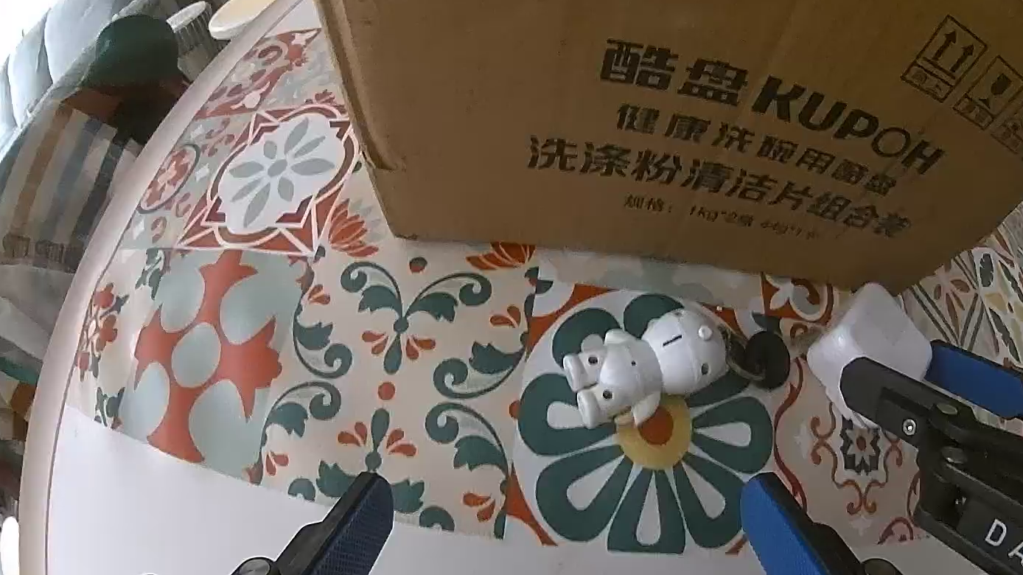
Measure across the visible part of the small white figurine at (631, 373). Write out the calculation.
Physical size ≈ 4.9 cm
Endpoints: (577, 405), (716, 324)
Size in the image = sqrt((716 - 577)^2 + (405 - 324)^2) = 161 px
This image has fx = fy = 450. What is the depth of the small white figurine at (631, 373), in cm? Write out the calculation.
Distance from the camera = focal length * physical size / size in the image = 450 * 4.9 / 161 = 13.7 cm
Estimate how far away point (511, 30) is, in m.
0.078
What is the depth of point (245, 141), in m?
0.180
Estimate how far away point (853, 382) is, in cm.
12.9
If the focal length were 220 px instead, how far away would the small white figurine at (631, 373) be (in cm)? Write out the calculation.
Distance from the camera = focal length * physical size / size in the image = 220 * 4.9 / 161 = 6.7 cm
